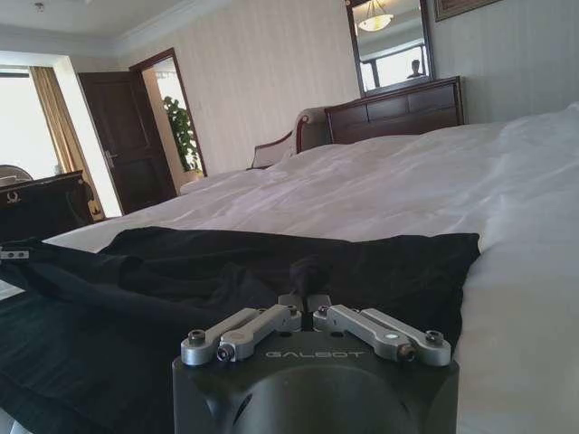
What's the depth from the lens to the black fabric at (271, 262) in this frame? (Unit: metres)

0.44 meters.

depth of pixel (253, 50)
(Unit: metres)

3.96 meters.

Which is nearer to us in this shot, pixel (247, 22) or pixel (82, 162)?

Pixel (247, 22).

